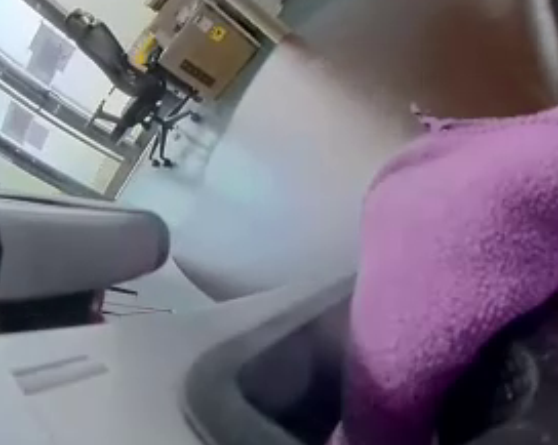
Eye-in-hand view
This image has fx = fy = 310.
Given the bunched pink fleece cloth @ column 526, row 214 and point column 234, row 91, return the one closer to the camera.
the bunched pink fleece cloth @ column 526, row 214
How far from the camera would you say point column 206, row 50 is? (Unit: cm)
187.9 cm
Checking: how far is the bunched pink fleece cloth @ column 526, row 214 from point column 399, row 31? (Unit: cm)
19.4 cm
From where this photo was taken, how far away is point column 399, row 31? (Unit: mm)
182 mm
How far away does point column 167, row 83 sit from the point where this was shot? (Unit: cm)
233.6 cm
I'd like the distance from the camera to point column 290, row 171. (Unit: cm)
23.1 cm
